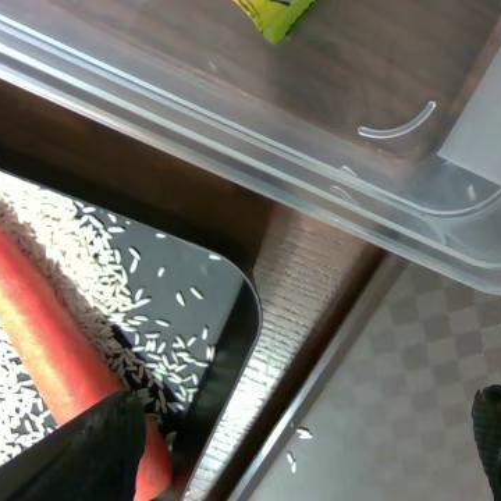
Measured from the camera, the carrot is 0.182 m away.
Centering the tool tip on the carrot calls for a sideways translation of 0.095 m to the left.
